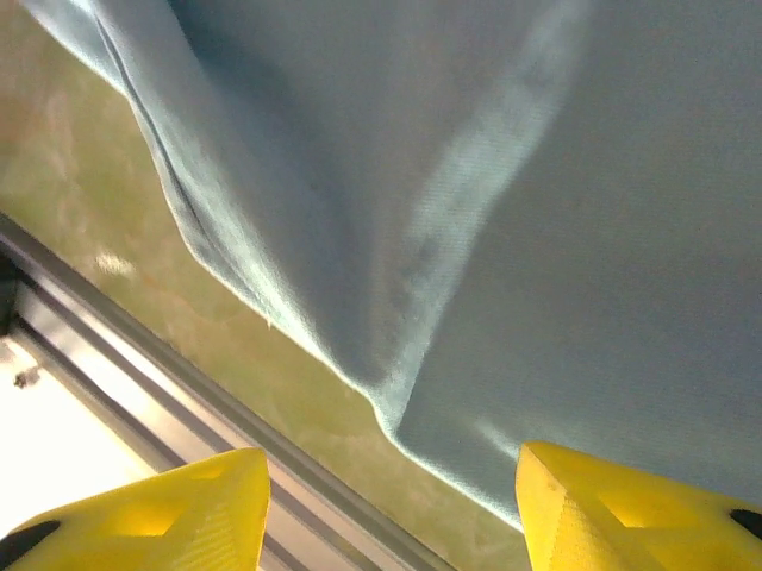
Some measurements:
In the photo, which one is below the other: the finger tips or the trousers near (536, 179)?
the finger tips

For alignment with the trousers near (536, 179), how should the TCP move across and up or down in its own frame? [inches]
right by 1.9 inches / up by 1.6 inches

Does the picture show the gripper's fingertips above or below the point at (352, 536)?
above

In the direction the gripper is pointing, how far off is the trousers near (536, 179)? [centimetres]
approximately 8.1 centimetres

